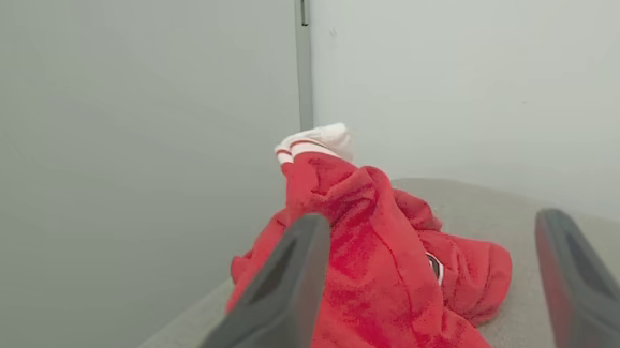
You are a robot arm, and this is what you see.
Pixel (515, 211) closer than 0.2 m to the lens? Reply YES or NO.
Answer: NO.
Pixel (448, 245) closer than 0.7 m to the lens? Reply YES or NO.
Answer: YES.
Pixel (582, 301) closer than 0.04 m to the lens? Reply YES or NO.
Answer: NO.
Pixel (485, 53) closer than 0.86 m to the lens? Reply YES or NO.
Answer: YES.
Pixel (113, 137) closer than 0.4 m to the lens? Reply YES or NO.
Answer: NO.
Pixel (559, 239) closer than 0.1 m to the lens? Reply YES or NO.
Answer: YES.
